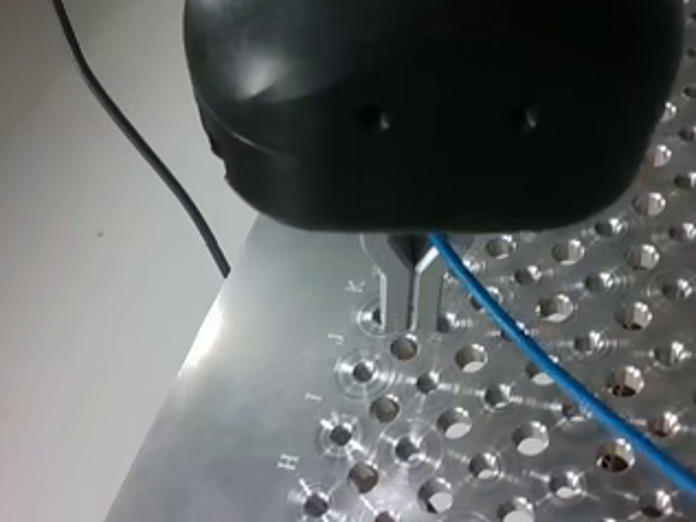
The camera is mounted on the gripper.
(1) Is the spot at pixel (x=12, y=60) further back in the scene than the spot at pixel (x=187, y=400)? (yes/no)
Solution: Yes
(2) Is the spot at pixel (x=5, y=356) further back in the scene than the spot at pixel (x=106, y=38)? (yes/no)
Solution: No
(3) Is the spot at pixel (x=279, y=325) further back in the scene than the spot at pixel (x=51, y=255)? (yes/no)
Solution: No
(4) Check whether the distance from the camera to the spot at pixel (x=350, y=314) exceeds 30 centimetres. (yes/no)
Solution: No
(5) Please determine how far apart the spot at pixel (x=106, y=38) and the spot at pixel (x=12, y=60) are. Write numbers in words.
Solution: Thirty-three centimetres
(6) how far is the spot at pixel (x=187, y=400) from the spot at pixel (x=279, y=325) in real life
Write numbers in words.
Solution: Four centimetres
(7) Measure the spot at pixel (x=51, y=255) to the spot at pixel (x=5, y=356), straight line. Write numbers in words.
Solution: Twenty-two centimetres
